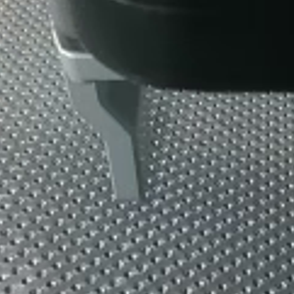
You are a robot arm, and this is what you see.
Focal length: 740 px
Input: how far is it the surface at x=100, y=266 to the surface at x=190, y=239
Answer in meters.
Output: About 0.085 m.
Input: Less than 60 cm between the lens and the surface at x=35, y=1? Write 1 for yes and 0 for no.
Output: 0
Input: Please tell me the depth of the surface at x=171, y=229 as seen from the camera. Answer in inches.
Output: About 26.2 in.
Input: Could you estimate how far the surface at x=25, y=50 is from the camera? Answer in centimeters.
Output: About 87.9 cm.
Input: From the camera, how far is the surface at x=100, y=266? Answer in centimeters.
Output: About 62.9 cm.
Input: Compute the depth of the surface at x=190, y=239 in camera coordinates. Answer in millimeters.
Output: About 659 mm.
